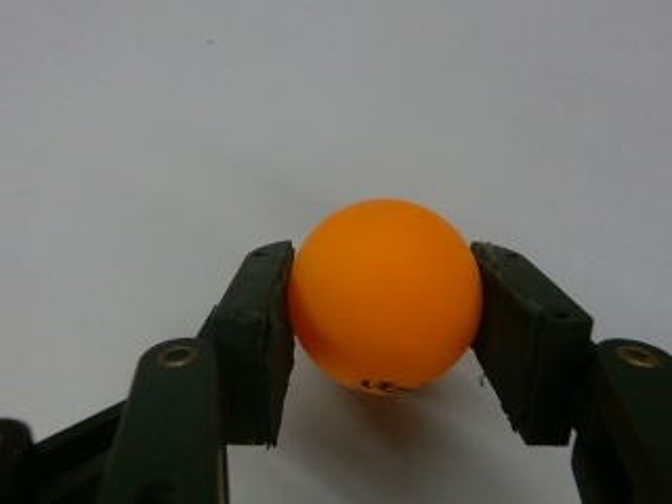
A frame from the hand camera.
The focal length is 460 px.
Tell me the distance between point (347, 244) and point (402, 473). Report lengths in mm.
68 mm
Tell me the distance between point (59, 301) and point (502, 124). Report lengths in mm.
159 mm
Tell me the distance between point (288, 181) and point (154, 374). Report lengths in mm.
99 mm
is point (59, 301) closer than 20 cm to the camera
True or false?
true
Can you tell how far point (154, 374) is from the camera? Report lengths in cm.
6.4 cm
